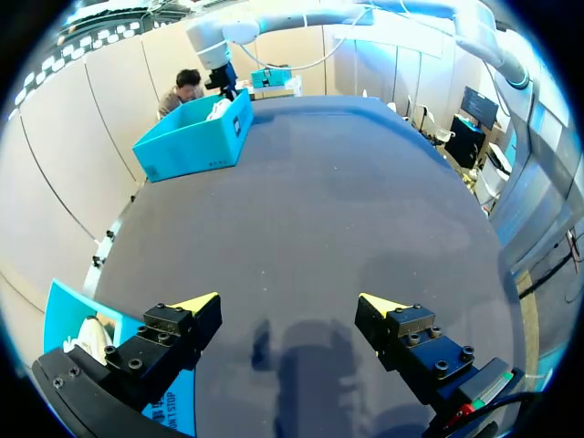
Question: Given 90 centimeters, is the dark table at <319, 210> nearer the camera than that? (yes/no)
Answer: yes

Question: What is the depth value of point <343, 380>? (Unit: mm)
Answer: 175 millimeters

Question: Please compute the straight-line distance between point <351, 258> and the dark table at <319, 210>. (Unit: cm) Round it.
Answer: 11 centimeters

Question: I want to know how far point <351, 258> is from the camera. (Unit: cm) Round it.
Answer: 29 centimeters

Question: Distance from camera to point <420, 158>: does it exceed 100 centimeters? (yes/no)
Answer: no

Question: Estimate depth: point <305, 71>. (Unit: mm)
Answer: 1750 millimeters

